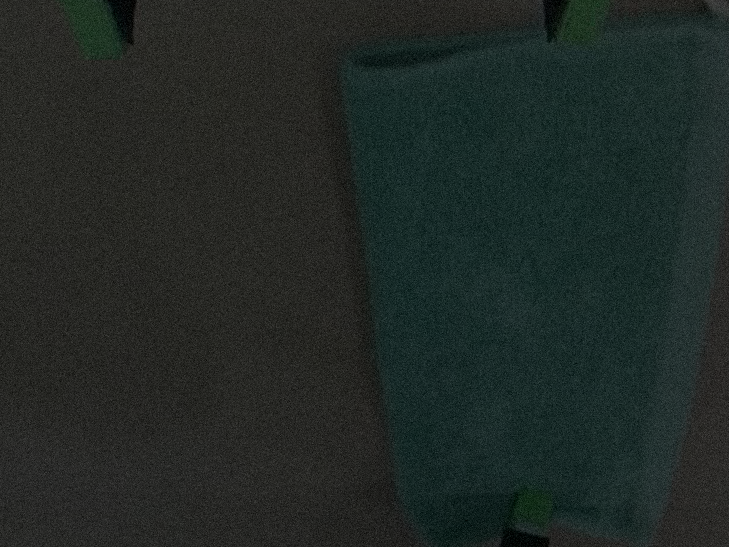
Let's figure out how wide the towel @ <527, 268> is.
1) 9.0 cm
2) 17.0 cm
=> 2) 17.0 cm
